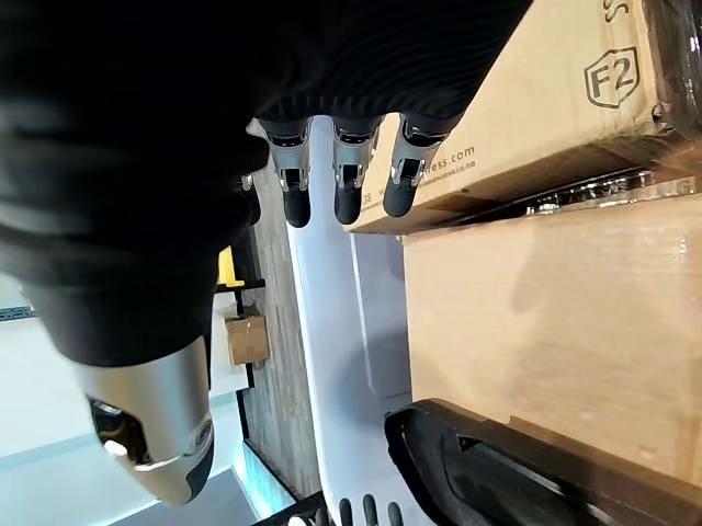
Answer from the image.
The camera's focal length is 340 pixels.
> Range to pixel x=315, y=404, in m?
0.473 meters
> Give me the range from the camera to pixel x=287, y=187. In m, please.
0.158 meters
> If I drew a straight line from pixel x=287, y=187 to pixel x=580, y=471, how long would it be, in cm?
30.3 centimeters
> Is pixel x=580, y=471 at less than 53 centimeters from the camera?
yes
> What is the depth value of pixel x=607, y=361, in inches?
10.0 inches
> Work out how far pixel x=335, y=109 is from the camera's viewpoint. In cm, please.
8.3 centimeters
